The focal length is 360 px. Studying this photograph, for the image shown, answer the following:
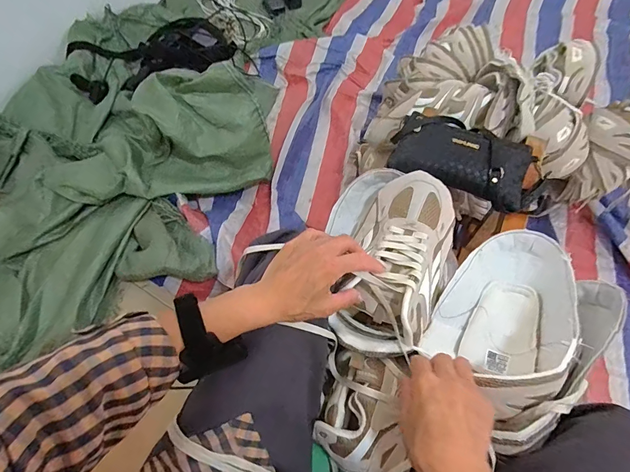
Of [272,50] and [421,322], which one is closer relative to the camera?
[421,322]

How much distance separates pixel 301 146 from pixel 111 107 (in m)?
0.580

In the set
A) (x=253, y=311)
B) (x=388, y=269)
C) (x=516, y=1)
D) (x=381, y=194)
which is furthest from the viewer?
(x=516, y=1)

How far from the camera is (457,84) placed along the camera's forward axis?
0.719m

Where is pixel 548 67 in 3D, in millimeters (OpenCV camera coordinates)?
(489, -354, 763)

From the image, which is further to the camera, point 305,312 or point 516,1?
point 516,1

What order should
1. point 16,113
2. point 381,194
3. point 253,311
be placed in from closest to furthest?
point 253,311
point 381,194
point 16,113

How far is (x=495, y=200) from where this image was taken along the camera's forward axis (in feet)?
1.842

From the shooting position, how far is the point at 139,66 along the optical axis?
114.8cm

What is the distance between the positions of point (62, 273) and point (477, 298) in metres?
0.864

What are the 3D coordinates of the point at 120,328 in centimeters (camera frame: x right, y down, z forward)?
(-16.2, 7.7, 30.2)

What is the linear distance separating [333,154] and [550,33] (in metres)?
0.923

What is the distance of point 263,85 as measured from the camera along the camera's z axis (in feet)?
3.688

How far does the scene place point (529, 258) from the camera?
1.615 ft

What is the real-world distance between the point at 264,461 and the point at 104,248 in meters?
0.656

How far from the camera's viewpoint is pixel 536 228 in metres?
0.903

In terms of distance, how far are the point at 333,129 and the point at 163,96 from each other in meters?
0.472

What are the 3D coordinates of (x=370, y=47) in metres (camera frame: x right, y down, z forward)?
(0.184, -0.619, 1.195)

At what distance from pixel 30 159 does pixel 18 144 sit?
0.154 ft

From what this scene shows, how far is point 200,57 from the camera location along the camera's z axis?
3.717 feet

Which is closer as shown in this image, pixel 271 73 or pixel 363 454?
pixel 363 454

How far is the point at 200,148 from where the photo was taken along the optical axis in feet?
2.880

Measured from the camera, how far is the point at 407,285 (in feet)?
1.374
